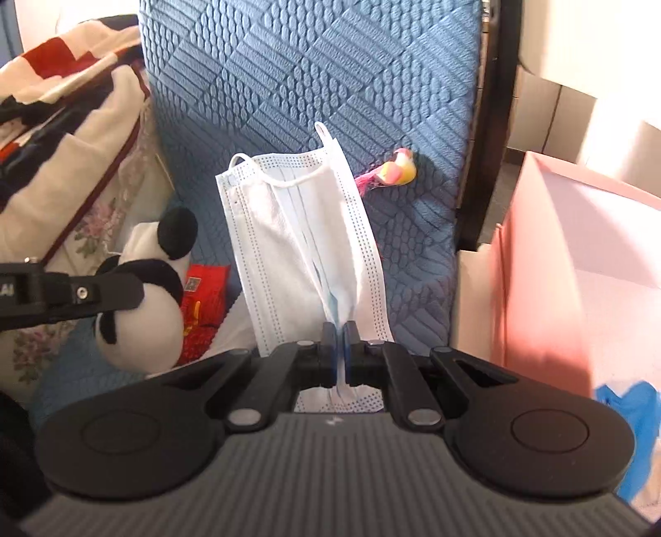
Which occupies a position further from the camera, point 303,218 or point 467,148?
point 467,148

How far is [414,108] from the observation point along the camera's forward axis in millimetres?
235

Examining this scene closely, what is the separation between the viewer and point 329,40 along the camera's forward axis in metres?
0.214

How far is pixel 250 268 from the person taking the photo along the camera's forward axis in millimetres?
155

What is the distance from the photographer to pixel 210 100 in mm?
278

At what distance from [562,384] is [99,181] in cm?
41.1

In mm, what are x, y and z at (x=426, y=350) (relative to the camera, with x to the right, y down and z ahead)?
(71, 73, 224)

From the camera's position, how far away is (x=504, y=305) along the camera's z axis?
21.5 centimetres

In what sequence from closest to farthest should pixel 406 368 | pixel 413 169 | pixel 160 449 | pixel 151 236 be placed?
pixel 160 449 → pixel 406 368 → pixel 151 236 → pixel 413 169

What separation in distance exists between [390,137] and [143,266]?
9.02 inches

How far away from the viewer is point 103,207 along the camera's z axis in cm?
26.9

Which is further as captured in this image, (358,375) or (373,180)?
(373,180)

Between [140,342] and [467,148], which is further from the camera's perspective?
[467,148]

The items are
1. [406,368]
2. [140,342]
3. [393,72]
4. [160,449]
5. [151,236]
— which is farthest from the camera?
[393,72]

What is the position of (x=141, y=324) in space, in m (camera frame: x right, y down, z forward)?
(-0.105, 0.036, 0.139)

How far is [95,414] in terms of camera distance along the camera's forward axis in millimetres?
45

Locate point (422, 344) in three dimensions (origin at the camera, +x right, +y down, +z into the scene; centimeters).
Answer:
(6.8, 6.9, 22.9)

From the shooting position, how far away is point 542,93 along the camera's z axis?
820mm

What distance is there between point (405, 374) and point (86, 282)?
13.9 cm

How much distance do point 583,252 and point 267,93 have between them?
14.11 inches

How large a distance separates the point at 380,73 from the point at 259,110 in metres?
0.127

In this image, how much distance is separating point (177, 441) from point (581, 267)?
363 mm

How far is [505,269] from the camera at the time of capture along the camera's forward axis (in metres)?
0.234
